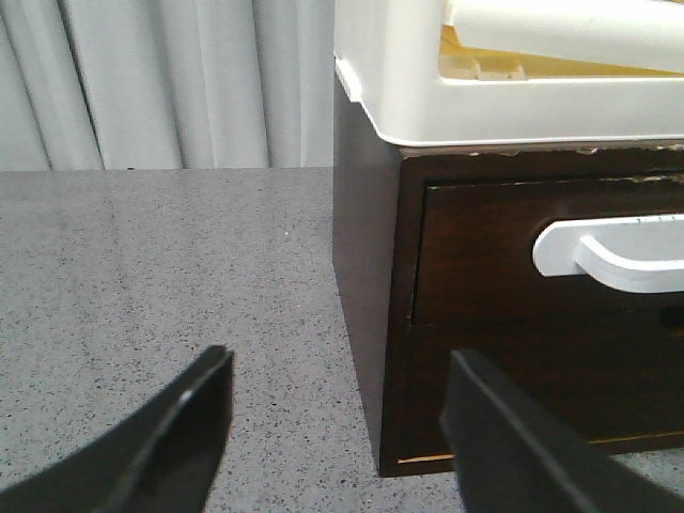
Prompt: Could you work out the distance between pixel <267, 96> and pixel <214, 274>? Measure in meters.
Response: Around 0.292 meters.

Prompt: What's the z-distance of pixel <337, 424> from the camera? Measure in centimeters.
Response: About 36.1 centimeters.

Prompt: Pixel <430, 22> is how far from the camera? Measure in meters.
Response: 0.210 meters or so.

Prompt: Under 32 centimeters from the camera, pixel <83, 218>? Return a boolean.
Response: false

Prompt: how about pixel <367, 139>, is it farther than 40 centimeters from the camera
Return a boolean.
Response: false

